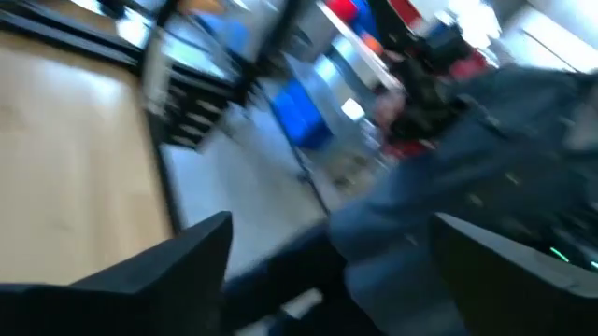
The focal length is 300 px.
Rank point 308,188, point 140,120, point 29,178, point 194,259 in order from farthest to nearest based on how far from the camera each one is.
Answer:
point 308,188 > point 140,120 > point 29,178 > point 194,259

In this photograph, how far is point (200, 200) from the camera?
5.460 feet

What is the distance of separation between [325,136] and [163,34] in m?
2.31

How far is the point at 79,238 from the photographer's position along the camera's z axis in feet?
1.17

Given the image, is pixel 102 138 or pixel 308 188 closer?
pixel 102 138

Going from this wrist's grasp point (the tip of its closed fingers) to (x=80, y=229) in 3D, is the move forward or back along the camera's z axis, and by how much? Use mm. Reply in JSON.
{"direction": "forward", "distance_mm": 255}

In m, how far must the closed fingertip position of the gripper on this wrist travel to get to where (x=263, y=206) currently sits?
1.91

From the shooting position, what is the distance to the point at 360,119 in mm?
2787

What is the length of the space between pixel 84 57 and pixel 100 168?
0.26 meters

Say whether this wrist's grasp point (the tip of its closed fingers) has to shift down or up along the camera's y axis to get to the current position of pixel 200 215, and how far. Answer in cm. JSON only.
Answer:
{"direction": "down", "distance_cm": 21.3}

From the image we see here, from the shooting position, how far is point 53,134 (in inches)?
16.29

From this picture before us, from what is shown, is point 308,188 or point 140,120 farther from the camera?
point 308,188

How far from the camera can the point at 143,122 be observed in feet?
1.78

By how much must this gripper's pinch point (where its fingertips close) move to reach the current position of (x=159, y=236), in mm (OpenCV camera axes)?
(-213, 74, 319)

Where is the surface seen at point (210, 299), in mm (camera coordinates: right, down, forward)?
(-26, 37, 87)

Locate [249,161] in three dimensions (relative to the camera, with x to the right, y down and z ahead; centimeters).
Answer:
(-37.8, -7.5, 221.6)

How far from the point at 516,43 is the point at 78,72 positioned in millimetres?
3520

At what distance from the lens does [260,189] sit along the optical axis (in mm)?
2069

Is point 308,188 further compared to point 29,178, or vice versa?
point 308,188

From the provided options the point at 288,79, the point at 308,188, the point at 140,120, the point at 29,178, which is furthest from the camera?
the point at 288,79

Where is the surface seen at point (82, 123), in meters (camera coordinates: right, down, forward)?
(-0.334, -0.073, 0.457)

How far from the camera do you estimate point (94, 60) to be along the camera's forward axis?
0.56 meters

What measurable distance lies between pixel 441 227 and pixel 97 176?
1.517 feet

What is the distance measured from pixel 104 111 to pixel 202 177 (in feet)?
4.32

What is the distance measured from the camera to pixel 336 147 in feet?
8.88

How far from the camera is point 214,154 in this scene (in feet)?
6.54

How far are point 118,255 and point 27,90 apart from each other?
11.09 inches
